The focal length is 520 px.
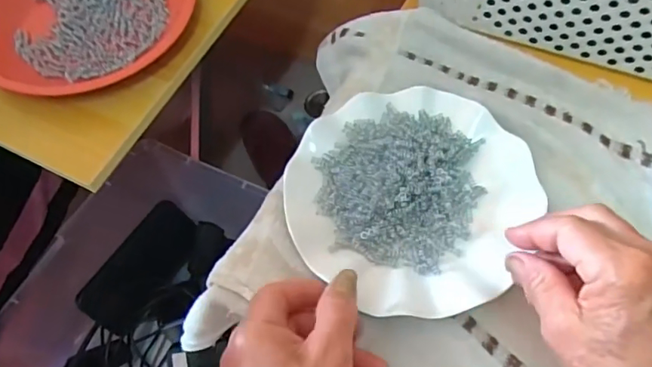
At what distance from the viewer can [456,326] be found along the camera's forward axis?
13.66 inches

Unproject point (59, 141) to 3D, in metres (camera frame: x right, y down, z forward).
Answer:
(-0.215, -0.034, 0.418)

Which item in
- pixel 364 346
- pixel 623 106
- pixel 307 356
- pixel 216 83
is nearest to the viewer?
pixel 307 356

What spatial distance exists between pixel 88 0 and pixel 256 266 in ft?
0.974

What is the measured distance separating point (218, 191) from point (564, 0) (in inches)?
19.00

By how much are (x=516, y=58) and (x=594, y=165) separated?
11.3 cm

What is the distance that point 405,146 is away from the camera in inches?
15.41

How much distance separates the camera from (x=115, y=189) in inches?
24.70

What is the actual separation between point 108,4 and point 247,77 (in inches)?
22.87

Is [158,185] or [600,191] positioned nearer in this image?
[600,191]

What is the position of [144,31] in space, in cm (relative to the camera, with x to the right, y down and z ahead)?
(-15.9, -13.3, 45.3)

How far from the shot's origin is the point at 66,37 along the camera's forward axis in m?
0.453

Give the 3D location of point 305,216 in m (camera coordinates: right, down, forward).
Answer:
(-0.015, 0.024, 0.381)

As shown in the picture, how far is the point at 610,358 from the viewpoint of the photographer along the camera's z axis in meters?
0.243

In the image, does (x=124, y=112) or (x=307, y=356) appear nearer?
(x=307, y=356)

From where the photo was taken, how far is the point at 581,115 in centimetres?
42.9

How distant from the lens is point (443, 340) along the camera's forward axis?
1.132 ft

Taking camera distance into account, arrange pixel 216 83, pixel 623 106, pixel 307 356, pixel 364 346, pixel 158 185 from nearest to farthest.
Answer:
pixel 307 356 → pixel 364 346 → pixel 623 106 → pixel 158 185 → pixel 216 83

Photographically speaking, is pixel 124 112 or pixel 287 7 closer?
pixel 124 112

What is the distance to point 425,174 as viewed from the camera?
1.255 ft

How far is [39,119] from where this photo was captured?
42.9 centimetres

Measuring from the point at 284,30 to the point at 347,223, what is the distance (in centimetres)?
77.1

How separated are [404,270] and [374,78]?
174 millimetres
